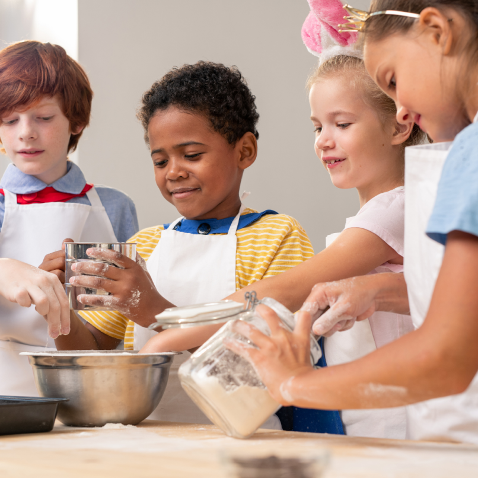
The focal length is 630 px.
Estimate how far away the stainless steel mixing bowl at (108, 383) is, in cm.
86.5
